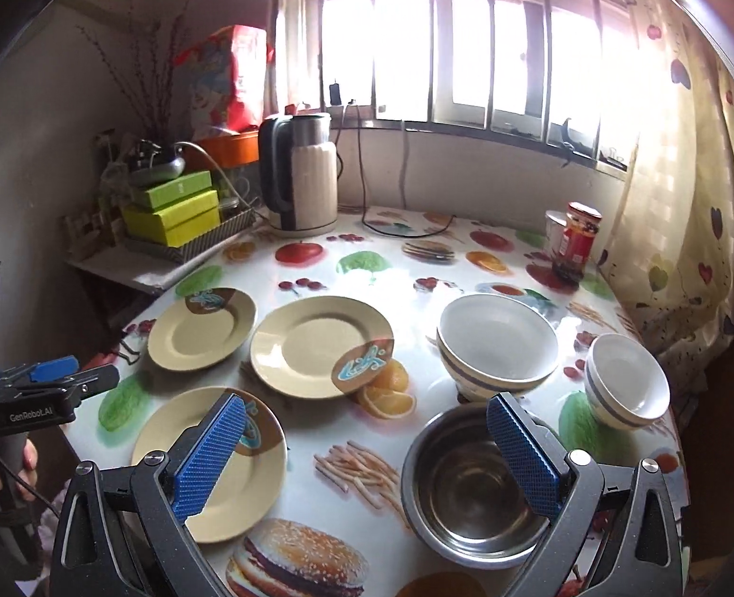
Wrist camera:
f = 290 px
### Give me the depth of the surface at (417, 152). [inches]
Approximately 25.1 in.

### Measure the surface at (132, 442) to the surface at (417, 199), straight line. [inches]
Somewhere around 28.8 in.

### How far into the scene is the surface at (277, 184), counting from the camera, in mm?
The depth is 442 mm.

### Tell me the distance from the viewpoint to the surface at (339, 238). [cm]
Around 54.5 cm.

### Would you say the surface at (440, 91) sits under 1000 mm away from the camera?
yes

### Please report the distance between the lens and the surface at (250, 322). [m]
Around 0.310 m.

